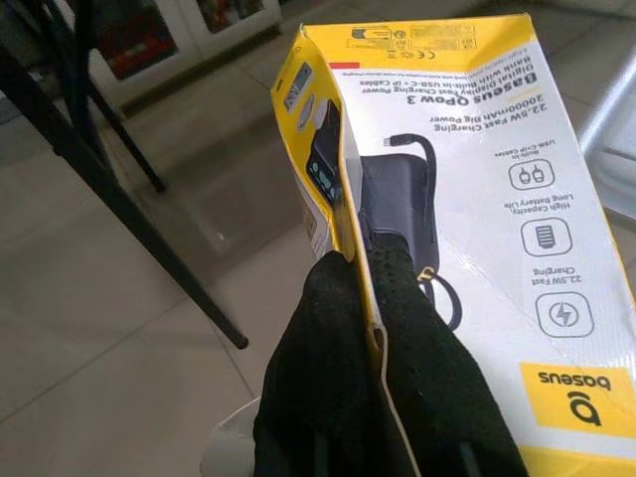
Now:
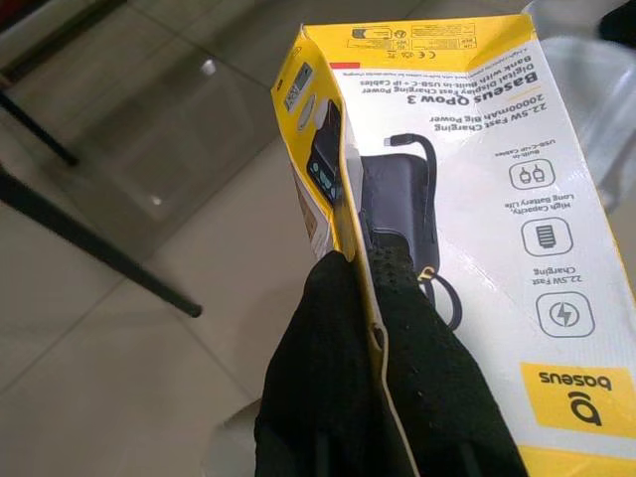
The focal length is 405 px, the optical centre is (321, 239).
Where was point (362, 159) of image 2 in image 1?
moved
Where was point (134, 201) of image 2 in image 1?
[206, 231]
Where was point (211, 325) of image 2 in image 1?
[253, 359]
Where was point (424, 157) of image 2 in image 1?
moved
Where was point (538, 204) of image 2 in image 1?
moved
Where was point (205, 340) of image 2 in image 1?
[245, 372]
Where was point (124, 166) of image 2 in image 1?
[203, 199]
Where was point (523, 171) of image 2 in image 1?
moved
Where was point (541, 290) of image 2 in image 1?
moved
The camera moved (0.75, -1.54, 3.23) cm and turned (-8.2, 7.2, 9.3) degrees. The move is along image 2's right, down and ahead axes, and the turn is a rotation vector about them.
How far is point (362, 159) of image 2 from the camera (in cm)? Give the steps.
Same point in image 1: it moved, so can't triangulate
Estimated depth ≈ 12.7 cm
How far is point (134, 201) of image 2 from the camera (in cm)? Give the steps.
Same point in image 1: (206, 231)
Lens distortion: small
Corrected for the turn = (206, 231) rotated by (8.2, -7.2, -9.3) degrees = (143, 195)
Disparity in x = 143 − 134 = 9 px, too small to triangulate
Estimated depth ≈ 92.9 cm
